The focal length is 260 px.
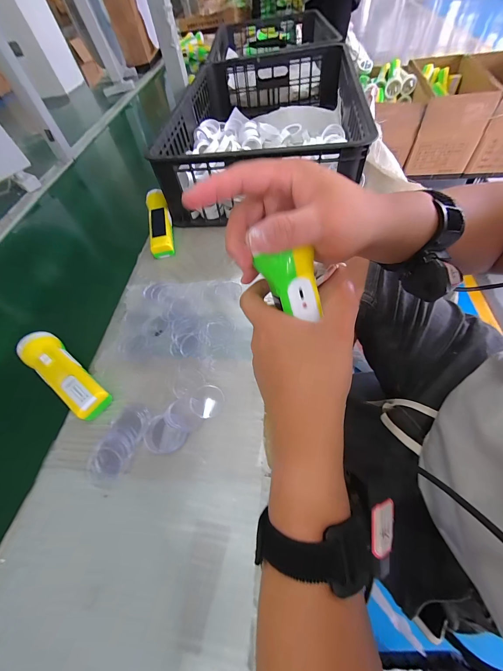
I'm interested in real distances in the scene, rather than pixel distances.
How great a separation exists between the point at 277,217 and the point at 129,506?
325mm

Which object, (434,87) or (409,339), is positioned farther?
(434,87)

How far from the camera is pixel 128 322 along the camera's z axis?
1.383ft

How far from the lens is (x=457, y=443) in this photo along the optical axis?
26.8 cm

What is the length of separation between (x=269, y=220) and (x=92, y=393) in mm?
305

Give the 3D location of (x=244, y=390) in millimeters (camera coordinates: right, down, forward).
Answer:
(-10, 74, 343)

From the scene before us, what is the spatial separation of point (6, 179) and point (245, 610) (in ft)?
3.458

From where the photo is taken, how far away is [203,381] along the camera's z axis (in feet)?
1.146

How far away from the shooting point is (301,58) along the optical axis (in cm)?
72.8

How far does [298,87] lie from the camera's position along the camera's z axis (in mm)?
788

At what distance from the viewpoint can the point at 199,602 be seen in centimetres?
23.2

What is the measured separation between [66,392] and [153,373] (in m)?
0.106

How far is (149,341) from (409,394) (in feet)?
1.389

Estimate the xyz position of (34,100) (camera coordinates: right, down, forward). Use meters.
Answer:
(-0.600, -0.650, 0.709)

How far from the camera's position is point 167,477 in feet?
0.958

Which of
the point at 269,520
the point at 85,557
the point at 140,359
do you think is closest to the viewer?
the point at 269,520

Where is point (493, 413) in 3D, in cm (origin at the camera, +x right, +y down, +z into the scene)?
(23.9, 7.7, 25.3)

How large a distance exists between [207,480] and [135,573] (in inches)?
3.92

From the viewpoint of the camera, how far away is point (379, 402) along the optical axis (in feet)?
1.775

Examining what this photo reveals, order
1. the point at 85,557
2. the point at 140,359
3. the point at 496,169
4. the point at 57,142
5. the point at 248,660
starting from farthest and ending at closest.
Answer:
the point at 496,169, the point at 57,142, the point at 140,359, the point at 85,557, the point at 248,660

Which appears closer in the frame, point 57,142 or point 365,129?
point 365,129

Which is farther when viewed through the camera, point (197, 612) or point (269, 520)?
point (197, 612)

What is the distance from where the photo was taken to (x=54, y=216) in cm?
80.4
